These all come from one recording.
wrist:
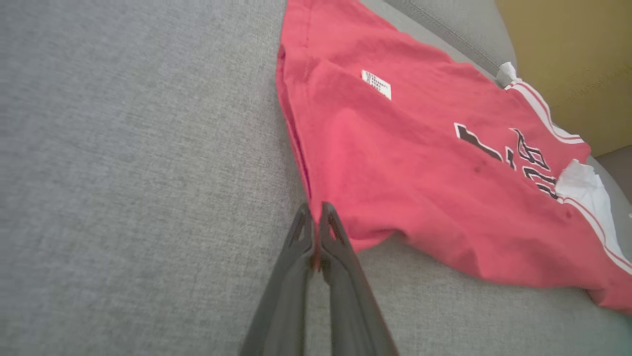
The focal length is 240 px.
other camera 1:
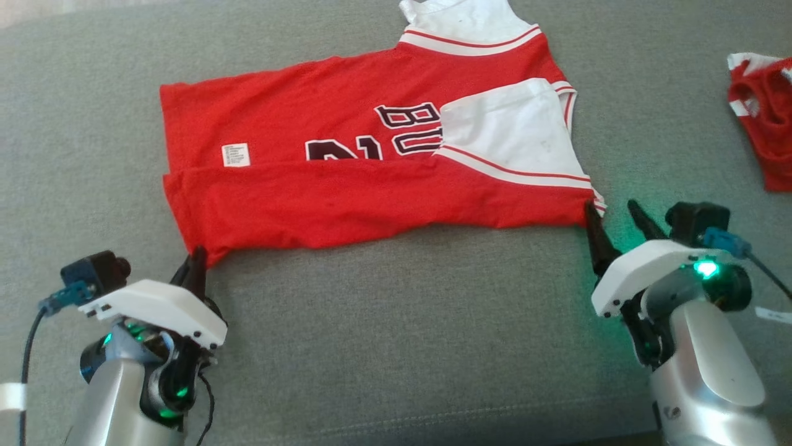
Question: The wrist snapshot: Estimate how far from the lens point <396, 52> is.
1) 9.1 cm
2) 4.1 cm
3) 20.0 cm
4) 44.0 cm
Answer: 3) 20.0 cm

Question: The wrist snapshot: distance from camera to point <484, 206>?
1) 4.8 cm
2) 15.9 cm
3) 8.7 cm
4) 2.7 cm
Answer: 2) 15.9 cm

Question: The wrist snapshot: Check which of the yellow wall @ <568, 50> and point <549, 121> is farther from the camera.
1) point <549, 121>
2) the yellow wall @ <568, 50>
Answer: 2) the yellow wall @ <568, 50>

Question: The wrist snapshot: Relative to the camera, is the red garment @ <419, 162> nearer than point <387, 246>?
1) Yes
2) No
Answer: 2) No

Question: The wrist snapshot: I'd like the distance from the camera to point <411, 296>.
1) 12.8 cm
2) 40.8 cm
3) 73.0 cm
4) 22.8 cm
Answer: 1) 12.8 cm

